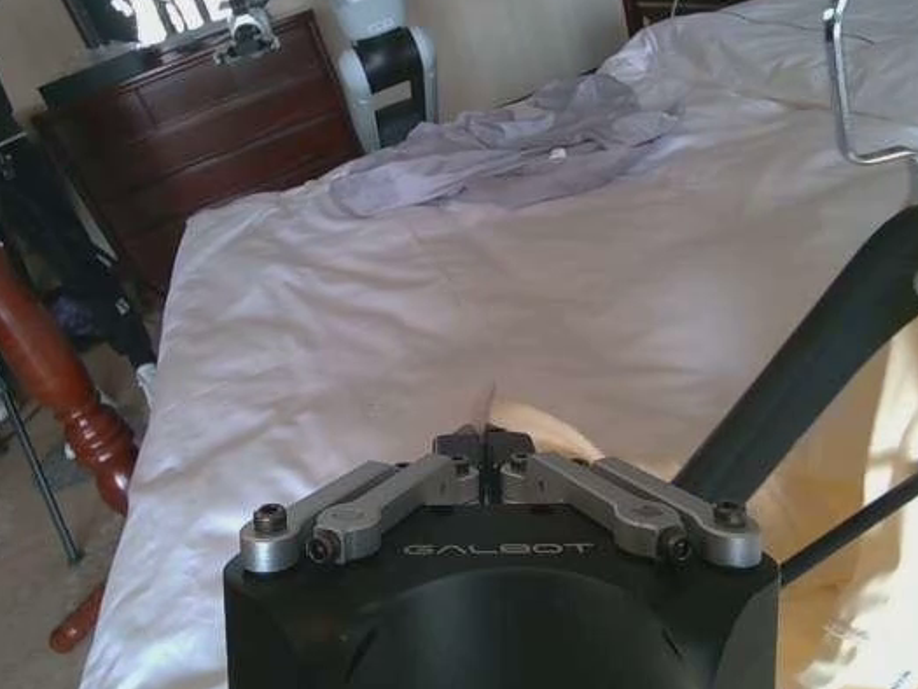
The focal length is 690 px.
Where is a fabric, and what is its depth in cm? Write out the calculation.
Position in the image: (579, 133)
Endpoints: (345, 207), (649, 111)
Apparent size = sqrt((649 - 345)^2 + (207 - 111)^2) = 319 px
True size ≈ 54.7 cm
Depth = focal length * true size / apparent size = 690 * 54.7 / 319 = 118.3 cm
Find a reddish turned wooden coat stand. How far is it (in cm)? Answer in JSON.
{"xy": [20, 326], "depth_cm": 108.8}
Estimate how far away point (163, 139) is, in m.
2.787
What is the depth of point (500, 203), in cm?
107.5
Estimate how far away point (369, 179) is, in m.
1.225
